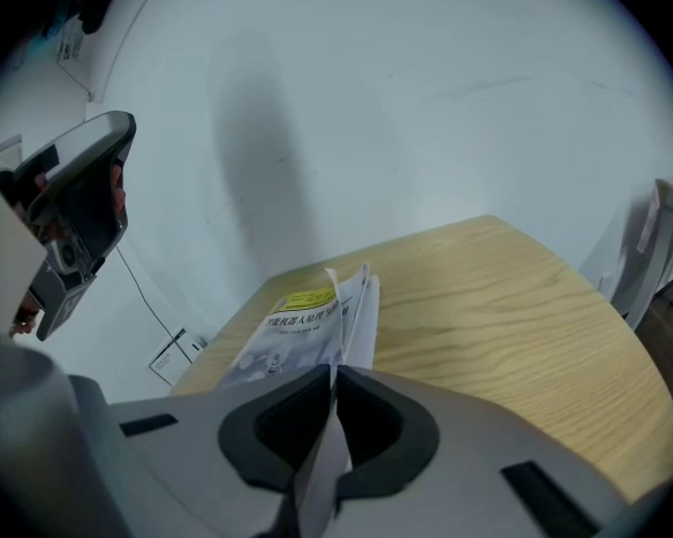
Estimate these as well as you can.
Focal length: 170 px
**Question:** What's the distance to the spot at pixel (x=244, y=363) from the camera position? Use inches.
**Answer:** 7.8 in

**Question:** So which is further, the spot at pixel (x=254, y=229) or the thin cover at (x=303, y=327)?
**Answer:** the spot at pixel (x=254, y=229)

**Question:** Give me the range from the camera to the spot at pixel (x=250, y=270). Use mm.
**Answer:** 533 mm

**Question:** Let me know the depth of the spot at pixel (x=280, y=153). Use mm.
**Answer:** 335 mm

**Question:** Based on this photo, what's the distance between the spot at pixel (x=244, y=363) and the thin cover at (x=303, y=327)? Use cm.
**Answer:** 9.5 cm

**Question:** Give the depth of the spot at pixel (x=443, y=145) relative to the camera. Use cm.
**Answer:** 25.6 cm

